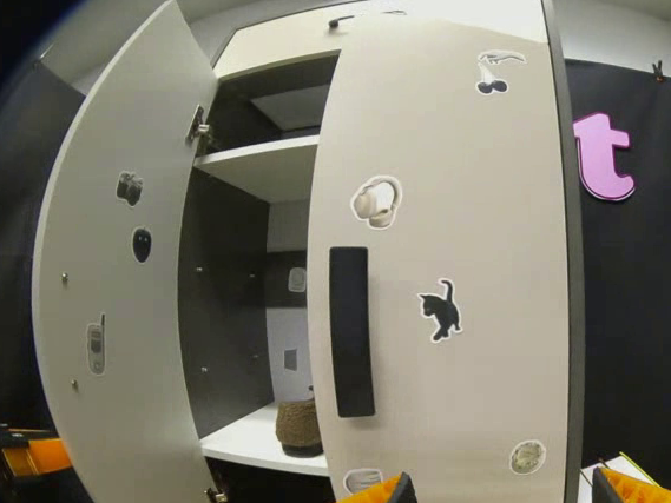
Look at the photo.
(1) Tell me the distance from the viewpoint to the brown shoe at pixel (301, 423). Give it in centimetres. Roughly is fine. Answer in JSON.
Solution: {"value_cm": 47}
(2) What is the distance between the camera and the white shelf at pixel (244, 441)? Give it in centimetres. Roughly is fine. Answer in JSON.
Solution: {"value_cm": 53}
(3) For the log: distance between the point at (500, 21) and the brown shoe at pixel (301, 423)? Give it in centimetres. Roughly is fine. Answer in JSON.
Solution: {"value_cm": 67}
